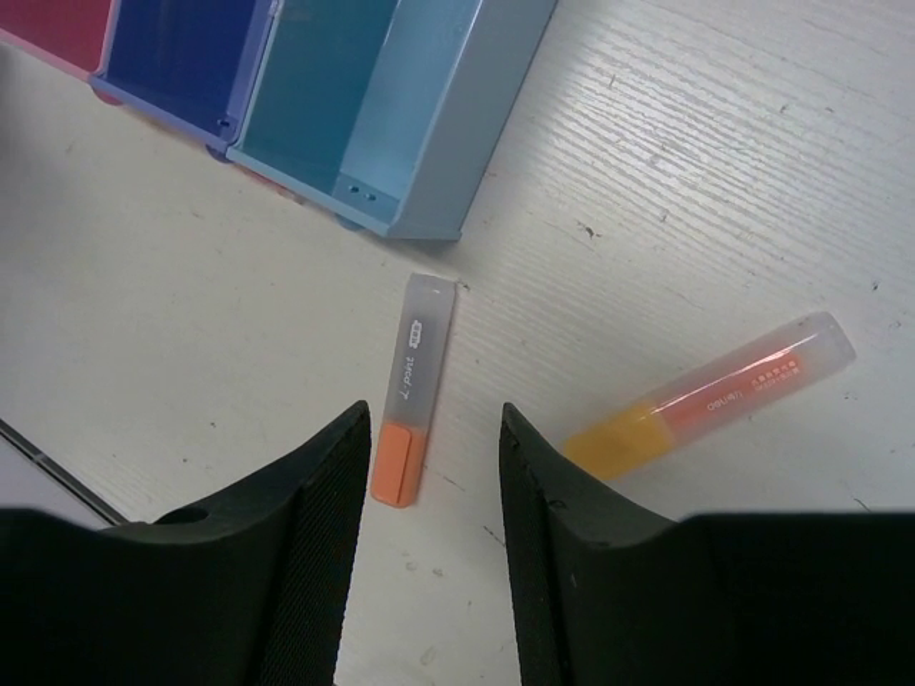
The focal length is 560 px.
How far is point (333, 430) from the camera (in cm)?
11.9
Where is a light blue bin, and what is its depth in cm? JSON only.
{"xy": [382, 100], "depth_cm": 26.0}
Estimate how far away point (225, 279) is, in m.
0.311
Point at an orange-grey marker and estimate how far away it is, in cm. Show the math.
Pixel: (423, 320)
Opposite edges: (390, 504), (433, 278)
Size in the image = sqrt((433 - 390)^2 + (504 - 278)^2) = 230 px
Actual size: about 11.4 cm
Distance = focal length * actual size / size in the image = 560 * 11.4 / 230 = 27.8 cm
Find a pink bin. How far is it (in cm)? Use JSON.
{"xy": [62, 32], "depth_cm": 27.2}
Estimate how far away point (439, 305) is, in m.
0.261
